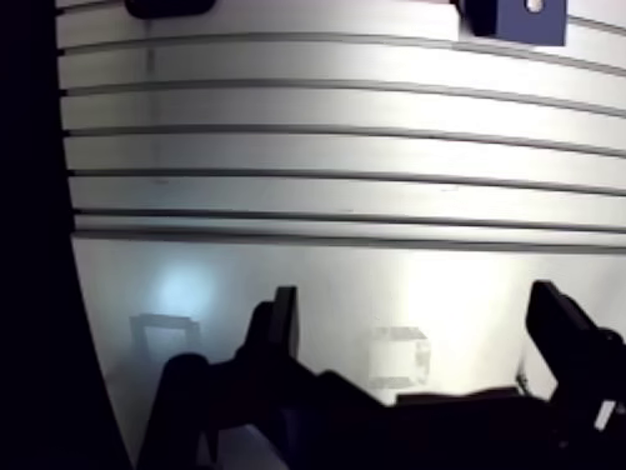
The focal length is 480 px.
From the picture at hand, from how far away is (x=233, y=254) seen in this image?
0.55m

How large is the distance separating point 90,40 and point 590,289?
2.267ft

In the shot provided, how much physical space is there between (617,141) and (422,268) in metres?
0.29

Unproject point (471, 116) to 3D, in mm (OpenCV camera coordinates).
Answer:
(172, -129, 492)

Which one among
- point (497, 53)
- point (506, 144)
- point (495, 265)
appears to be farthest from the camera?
point (495, 265)

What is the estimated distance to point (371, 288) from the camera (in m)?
0.56

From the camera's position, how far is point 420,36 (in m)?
0.46

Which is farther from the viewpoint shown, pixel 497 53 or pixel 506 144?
pixel 506 144

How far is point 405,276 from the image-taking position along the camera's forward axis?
21.78 inches

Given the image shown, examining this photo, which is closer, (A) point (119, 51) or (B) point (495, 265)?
(A) point (119, 51)

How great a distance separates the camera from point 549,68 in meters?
0.47

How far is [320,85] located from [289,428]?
0.44 metres

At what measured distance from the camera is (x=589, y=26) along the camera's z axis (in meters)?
0.44

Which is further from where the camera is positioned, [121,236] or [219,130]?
[121,236]

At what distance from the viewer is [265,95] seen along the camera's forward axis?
49.6 cm

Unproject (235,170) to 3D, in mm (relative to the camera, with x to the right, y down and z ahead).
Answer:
(-87, -72, 532)

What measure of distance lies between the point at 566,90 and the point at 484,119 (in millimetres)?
108

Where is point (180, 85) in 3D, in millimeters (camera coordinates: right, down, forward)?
(-147, -165, 498)

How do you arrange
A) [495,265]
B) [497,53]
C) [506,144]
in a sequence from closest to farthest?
[497,53]
[506,144]
[495,265]

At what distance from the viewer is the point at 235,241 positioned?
1.801 ft

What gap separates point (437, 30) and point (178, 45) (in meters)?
0.28

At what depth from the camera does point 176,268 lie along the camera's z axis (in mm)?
563

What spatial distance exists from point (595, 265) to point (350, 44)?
0.41 m
